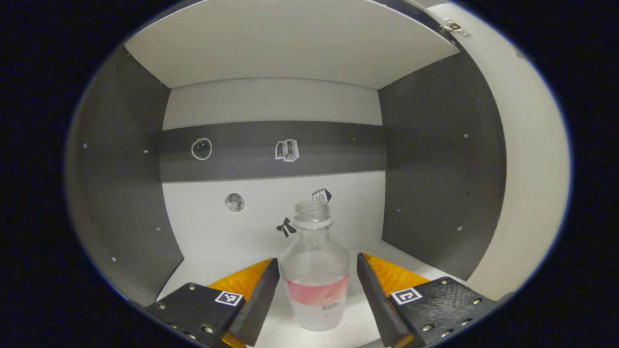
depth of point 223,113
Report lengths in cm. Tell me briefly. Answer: From where the picture was taken, point 223,113 is about 28 cm away.
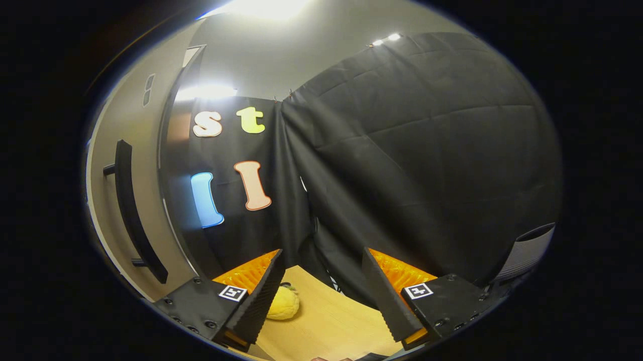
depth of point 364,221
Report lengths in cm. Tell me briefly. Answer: From where the picture was taken, point 364,221 is about 74 cm away.
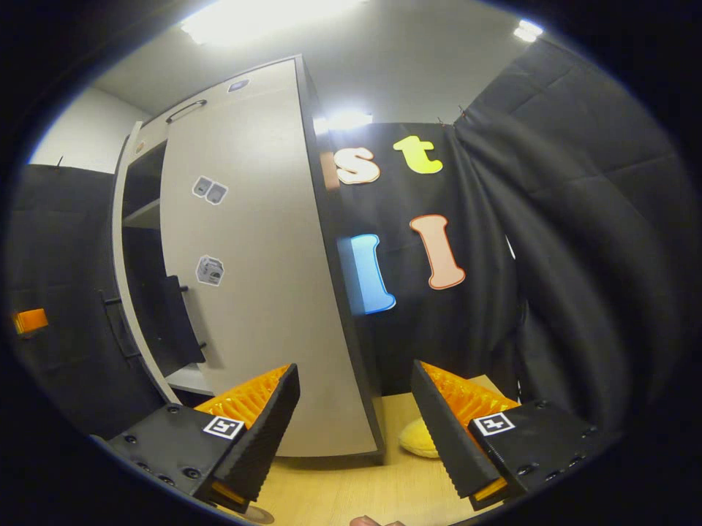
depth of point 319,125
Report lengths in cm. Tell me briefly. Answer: From where the picture was taken, point 319,125 is about 34 cm away.
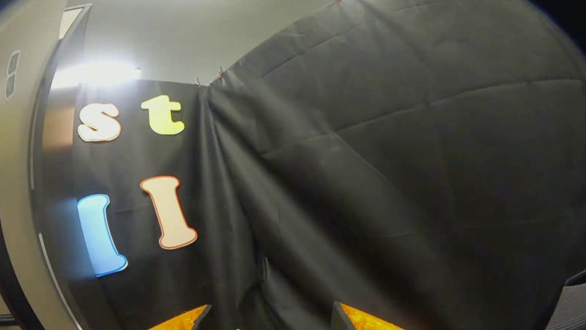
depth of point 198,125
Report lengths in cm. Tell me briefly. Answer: From where the picture was taken, point 198,125 is about 116 cm away.
